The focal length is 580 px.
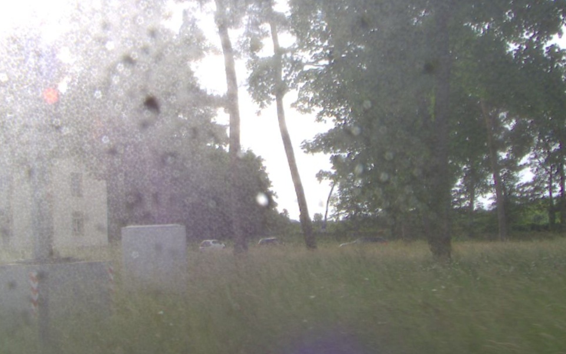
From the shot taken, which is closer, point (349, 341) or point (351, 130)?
point (349, 341)

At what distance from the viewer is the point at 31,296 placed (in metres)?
6.70

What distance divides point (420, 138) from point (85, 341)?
13.2 metres

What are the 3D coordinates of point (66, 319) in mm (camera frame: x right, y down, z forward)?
(-2328, 1454, 5895)

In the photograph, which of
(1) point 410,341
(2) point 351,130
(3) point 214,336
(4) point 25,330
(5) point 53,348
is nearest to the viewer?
(1) point 410,341

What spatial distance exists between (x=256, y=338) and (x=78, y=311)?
7.79 feet

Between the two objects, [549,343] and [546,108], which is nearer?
[549,343]

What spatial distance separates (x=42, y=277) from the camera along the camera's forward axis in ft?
19.1

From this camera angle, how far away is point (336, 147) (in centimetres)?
1919

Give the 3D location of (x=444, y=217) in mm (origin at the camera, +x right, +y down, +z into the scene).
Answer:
(4651, 1162, 17433)

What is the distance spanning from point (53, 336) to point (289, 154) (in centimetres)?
2809

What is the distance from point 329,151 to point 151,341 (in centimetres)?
1443

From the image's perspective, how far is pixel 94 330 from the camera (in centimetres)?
556

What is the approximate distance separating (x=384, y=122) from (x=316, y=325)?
13.5 m

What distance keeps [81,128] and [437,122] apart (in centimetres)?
1201

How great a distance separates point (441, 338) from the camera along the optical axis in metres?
4.03

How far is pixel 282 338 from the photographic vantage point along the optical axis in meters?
4.37

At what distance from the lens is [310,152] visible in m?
18.9

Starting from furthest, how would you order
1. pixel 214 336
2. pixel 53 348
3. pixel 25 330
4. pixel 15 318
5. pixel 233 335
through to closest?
pixel 15 318
pixel 25 330
pixel 53 348
pixel 214 336
pixel 233 335

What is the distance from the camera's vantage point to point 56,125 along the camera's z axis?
7.71 meters

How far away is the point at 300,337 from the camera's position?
4.45m

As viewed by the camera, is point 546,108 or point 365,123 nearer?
point 546,108

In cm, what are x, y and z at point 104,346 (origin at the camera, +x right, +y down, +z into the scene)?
(-177, 160, 546)
